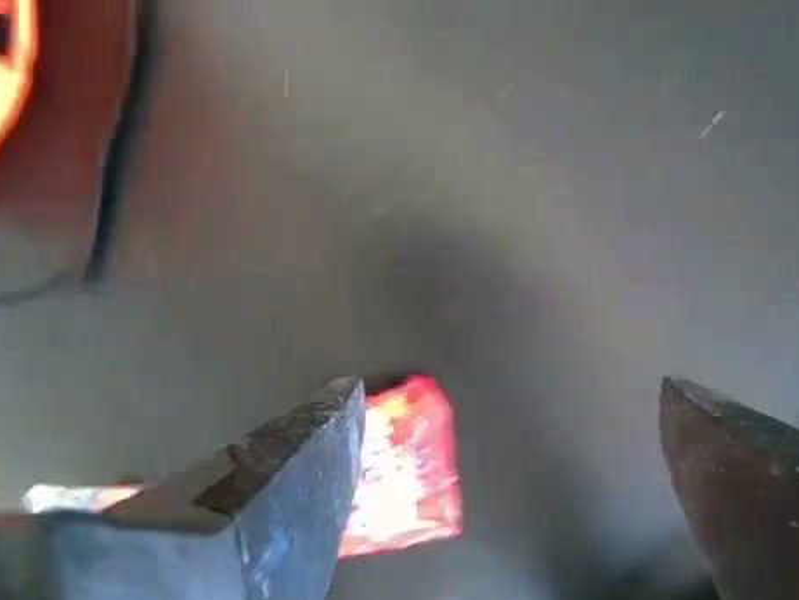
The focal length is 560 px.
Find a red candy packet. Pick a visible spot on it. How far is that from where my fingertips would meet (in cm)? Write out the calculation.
Where the fingertips would meet: at (514, 402), depth: about 10.9 cm
Red candy packet: at (408, 467), depth: about 24.9 cm
Forward = object depth - fingertip depth = 24.9 - 10.9 = 14.0 cm
Right of the fingertips: about -3.4 cm
Down from the fingertips: about 5.3 cm
Distance = sqrt(forward^2 + right^2 + down^2) = sqrt(14.0^2 + (-3.4)^2 + 5.3^2) = 15.4 cm
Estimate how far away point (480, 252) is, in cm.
24.3
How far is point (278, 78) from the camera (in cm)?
23.3
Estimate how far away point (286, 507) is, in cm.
7.0
